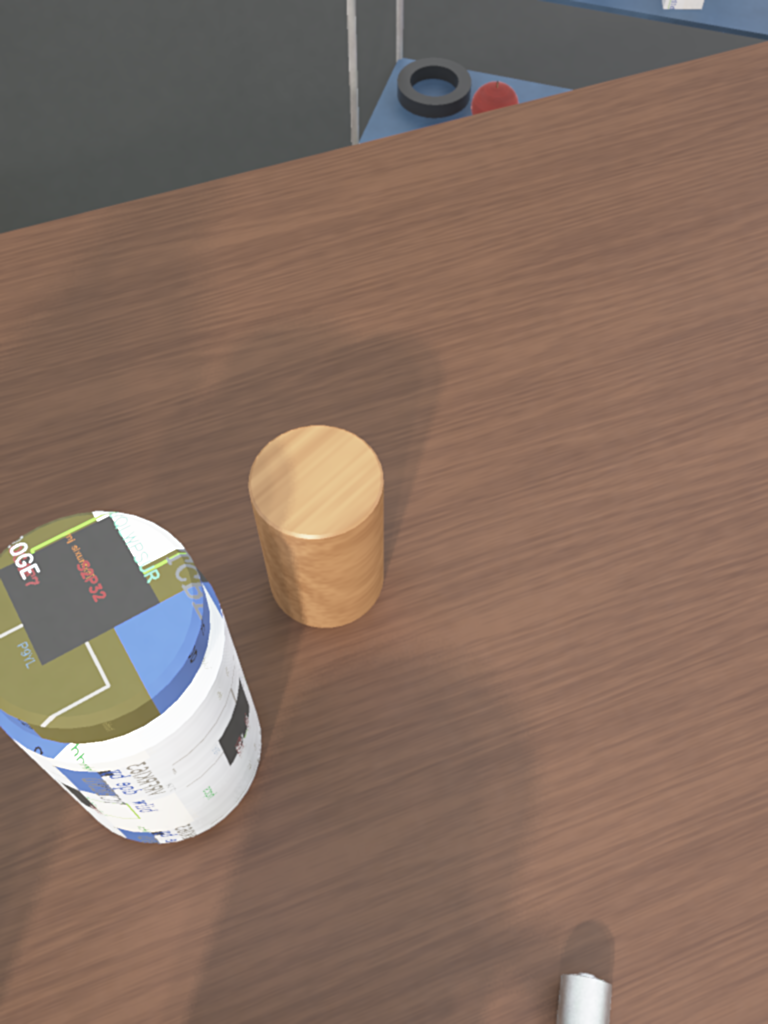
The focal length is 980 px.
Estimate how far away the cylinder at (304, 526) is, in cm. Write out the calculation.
Real size ≈ 3.9 cm
Endpoints: (257, 527), (383, 525)
Apparent size = √((383 - 257)² + (527 - 525)²) = 126 px
Depth = focal length · real size / apparent size = 980 · 3.9 / 126 = 30.3 cm
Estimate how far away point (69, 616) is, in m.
0.23
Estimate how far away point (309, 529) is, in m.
0.29
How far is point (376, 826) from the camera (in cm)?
30.9
